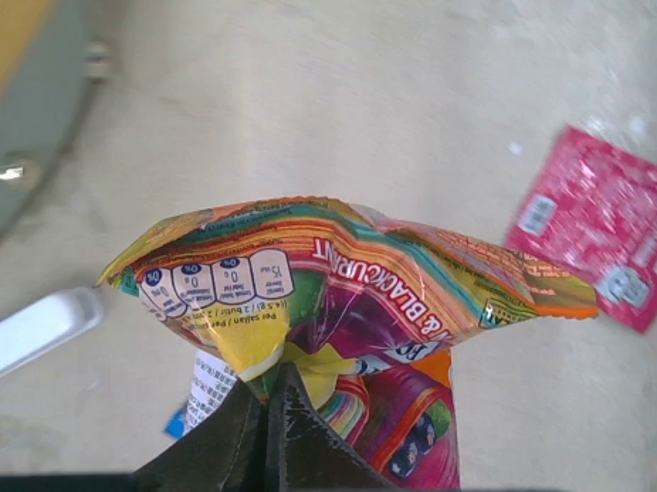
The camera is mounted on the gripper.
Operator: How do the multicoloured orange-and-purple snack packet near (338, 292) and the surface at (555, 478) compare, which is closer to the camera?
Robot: The multicoloured orange-and-purple snack packet near (338, 292).
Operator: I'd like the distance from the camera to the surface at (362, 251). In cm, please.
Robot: ~13.6 cm.
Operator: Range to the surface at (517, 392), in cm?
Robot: ~34.2 cm.
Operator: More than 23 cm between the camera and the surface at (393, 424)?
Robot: No.
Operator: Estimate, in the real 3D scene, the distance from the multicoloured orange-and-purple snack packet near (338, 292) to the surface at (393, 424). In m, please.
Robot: ~0.061 m.
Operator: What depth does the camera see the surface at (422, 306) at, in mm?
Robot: ~141 mm.
